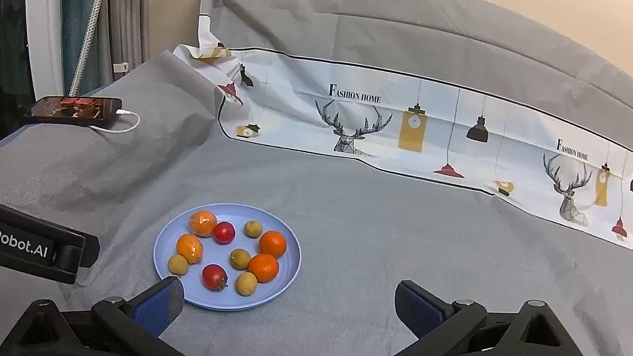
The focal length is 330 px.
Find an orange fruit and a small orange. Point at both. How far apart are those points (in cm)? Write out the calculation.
Orange fruit: pixel (265, 266), depth ≈ 39.5 cm
Small orange: pixel (272, 243), depth ≈ 42.5 cm
Gap across the image ≈ 2.7 cm
Depth gap = 42.5 - 39.5 = 3.0 cm
Total distance = sqrt(gap across the image^2 + depth gap^2) = sqrt(2.7^2 + 3.0^2) = 4.0 cm
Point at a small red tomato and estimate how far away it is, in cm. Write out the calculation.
Position in the image: (214, 276)
Edge pixels: (214, 264), (214, 291)
Apparent span = 291 - 264 = 27 px
True span ≈ 3.2 cm
Depth = focal length * true span / apparent span = 330 * 3.2 / 27 = 39.1 cm
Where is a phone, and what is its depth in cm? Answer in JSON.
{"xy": [83, 111], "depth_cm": 39.2}
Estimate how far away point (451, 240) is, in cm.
50.6
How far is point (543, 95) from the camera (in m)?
0.58
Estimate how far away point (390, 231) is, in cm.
51.3
